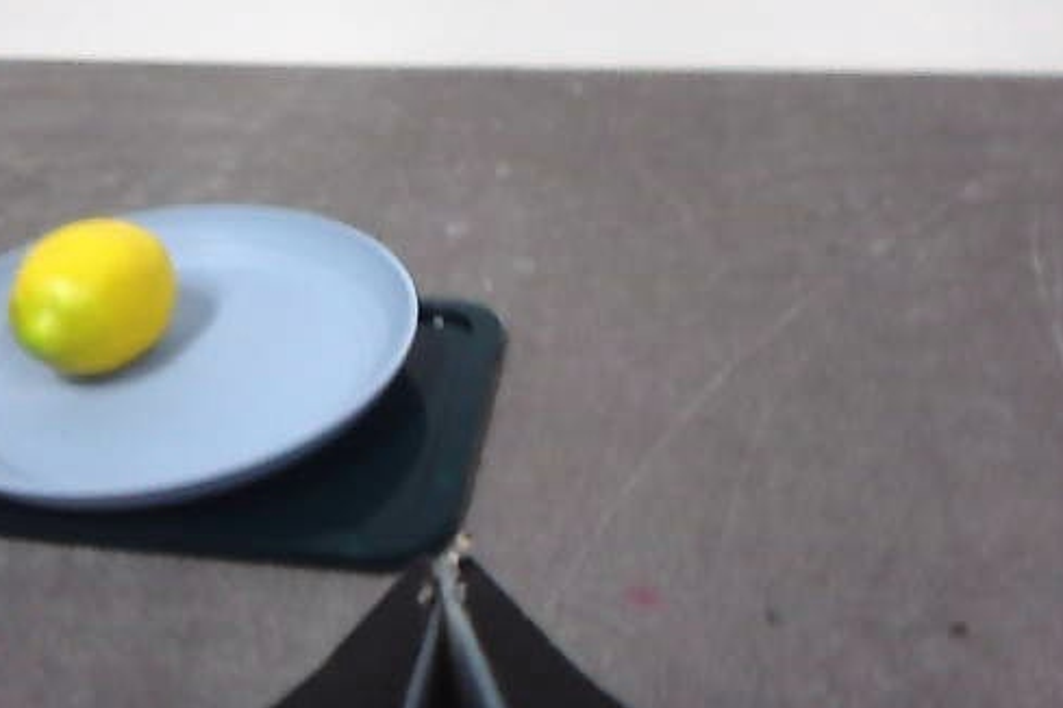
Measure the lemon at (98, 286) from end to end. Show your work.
Real size ≈ 6.7 cm
Opposite edges: (48, 362), (139, 227)
Apparent size = √((139 - 48)² + (362 - 227)²) = 163 px
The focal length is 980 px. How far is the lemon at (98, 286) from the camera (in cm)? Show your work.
Depth = focal length · real size / apparent size = 980 · 6.7 / 163 = 40.3 cm
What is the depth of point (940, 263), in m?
0.465
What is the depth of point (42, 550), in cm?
32.9
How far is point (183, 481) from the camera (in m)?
0.311
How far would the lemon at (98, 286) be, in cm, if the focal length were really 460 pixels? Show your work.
Depth = focal length · real size / apparent size = 460 · 6.7 / 163 = 18.9 cm
